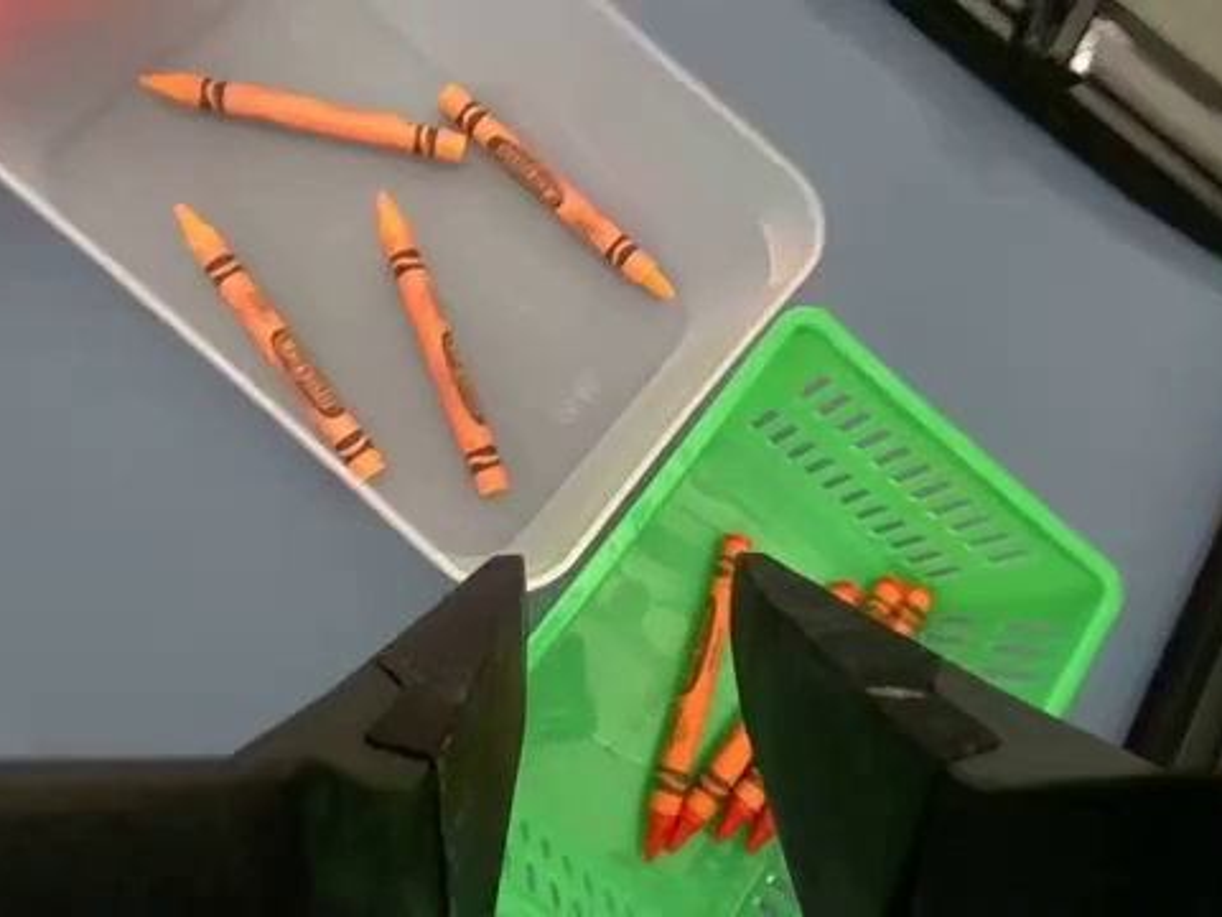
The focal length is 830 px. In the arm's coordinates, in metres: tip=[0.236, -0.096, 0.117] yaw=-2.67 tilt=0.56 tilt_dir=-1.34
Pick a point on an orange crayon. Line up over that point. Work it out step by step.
Orange crayon: pixel (540, 179)
Where the gripper would land: (557, 606)
Gap right in the image: about 0.001 m
Gap up in the image: about 0.127 m
Image right, in the arm's axes = (cos(yaw), sin(yaw)) = (cos(-2.67), sin(-2.67)) = (-0.891, -0.454)
Image up, in the arm's axes = (-sin(yaw), cos(yaw)) = (0.454, -0.891)
Move = gap right * image right + gap up * image up = 0.001 * (-0.891, -0.454) + 0.127 * (0.454, -0.891) = (0.057, -0.114) m
Target = tip + move = (0.236, -0.096) + (0.057, -0.114) = (0.293, -0.210) m
Length of the move = sqrt(0.057^2 + (-0.114)^2) = 0.127 m
Lined up before the move (within 0.02 m)? 0.127 >= 0.02, so no
